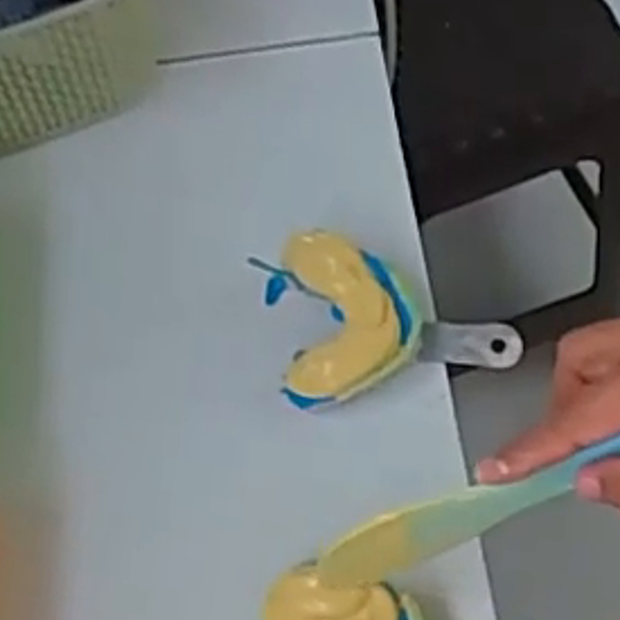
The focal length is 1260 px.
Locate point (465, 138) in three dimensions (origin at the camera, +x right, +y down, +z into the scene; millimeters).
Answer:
(129, -140, 1055)

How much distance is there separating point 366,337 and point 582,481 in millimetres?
133

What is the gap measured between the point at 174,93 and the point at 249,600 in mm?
256

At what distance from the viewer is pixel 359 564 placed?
464 mm

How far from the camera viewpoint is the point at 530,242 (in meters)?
1.274

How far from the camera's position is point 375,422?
21.64 inches

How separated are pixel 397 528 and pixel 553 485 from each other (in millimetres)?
59

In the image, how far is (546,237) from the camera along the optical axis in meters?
1.272

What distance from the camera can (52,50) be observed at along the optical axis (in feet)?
1.910

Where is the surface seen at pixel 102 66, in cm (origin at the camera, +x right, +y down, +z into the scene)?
(-9.6, -11.2, 60.8)

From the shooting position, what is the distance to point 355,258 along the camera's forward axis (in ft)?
1.780

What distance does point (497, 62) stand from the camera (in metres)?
1.114

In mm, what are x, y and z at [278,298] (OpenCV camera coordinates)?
(-14, -4, 577)

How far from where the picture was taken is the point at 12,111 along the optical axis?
60.3cm

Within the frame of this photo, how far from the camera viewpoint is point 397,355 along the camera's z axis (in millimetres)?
538
